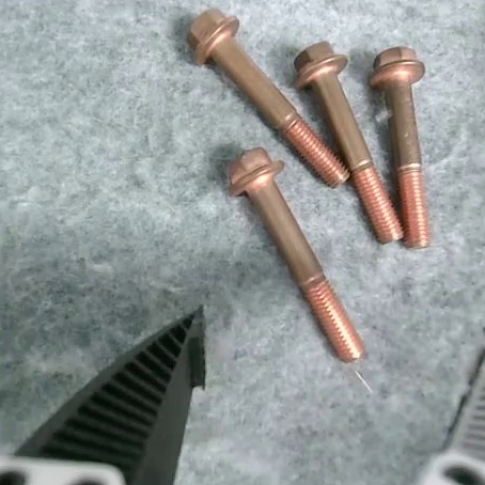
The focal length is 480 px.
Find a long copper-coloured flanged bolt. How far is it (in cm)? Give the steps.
Pixel: (252, 171)
Opposite edges: (245, 152), (325, 333)
Apparent size = √((325 - 245)² + (333 - 152)²) = 198 px
Actual size ≈ 6.5 cm
Distance = focal length × actual size / apparent size = 480 × 6.5 / 198 = 15.8 cm
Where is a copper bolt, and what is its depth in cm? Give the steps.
Pixel: (318, 64)
Opposite edges: (312, 45), (368, 217)
Apparent size = √((368 - 312)² + (217 - 45)²) = 181 px
Actual size ≈ 6.6 cm
Distance = focal length × actual size / apparent size = 480 × 6.6 / 181 = 17.5 cm
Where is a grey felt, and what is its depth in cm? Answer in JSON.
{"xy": [67, 216], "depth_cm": 15.0}
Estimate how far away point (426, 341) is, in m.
0.17
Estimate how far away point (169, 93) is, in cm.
17.1
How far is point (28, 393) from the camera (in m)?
0.14
